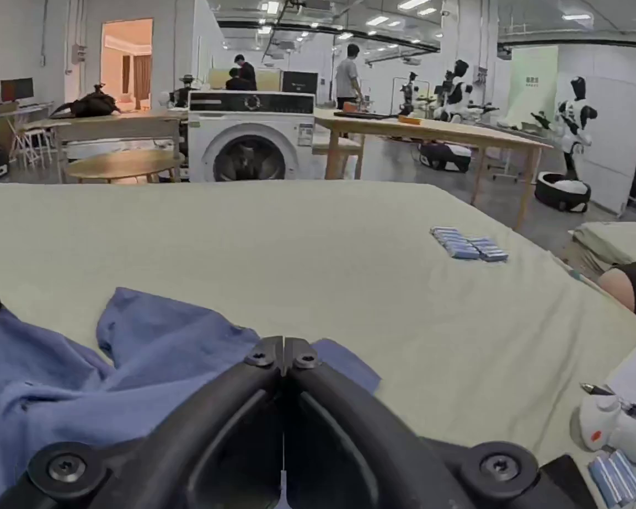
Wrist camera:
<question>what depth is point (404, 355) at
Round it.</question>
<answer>0.4m.</answer>
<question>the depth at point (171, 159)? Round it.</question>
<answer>1.7m.</answer>
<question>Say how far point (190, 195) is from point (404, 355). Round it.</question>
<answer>0.7m.</answer>
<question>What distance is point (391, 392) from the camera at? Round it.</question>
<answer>0.3m.</answer>
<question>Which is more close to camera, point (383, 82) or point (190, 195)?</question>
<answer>Point (190, 195).</answer>
